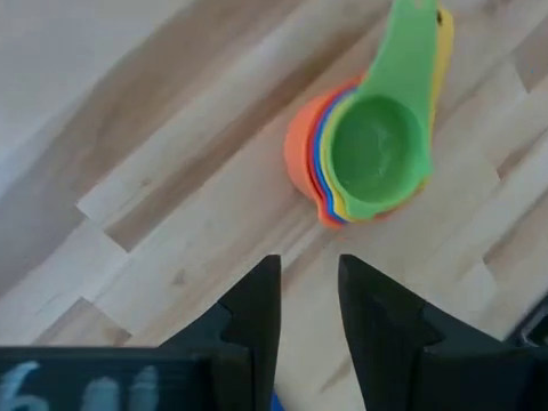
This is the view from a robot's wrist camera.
- am i right that the spot at pixel (x=178, y=297) is further from camera than the spot at pixel (x=63, y=71)
= Yes
- Please compute the straight-line distance between the spot at pixel (x=82, y=247) and the spot at pixel (x=306, y=306). (in centimeters) Round it. Digits only.
= 17
- How far is the spot at pixel (x=407, y=360) from me, looking through this camera (centimeters)? Round it. Digits only.
= 6
- Camera-wise, the spot at pixel (x=306, y=306) or the spot at pixel (x=74, y=94), which is closer?
= spot at pixel (x=74, y=94)
- Measure the straight-line distance from the spot at pixel (x=63, y=71) to the spot at pixel (x=178, y=297). (in centimeters) Round it. Digits only.
= 16
